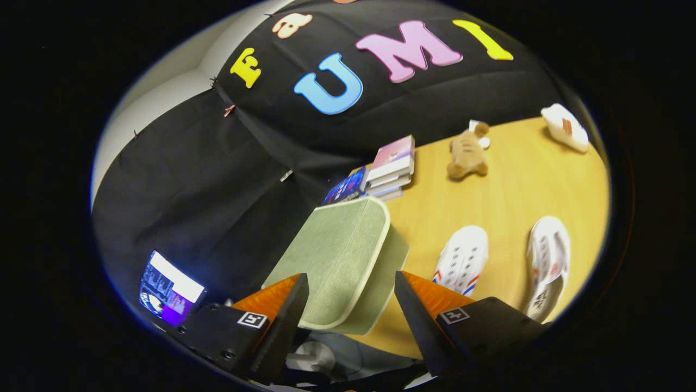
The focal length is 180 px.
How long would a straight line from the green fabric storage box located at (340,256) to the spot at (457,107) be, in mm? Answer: roughly 768 mm
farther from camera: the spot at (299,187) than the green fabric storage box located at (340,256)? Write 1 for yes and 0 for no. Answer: 1
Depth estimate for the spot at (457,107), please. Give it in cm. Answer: The spot at (457,107) sits about 54.9 cm away.
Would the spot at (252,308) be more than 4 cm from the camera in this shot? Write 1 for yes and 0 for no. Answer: 1
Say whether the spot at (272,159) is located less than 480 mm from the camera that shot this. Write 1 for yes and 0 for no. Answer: 0
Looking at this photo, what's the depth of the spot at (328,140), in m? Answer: It's roughly 0.958 m from the lens.
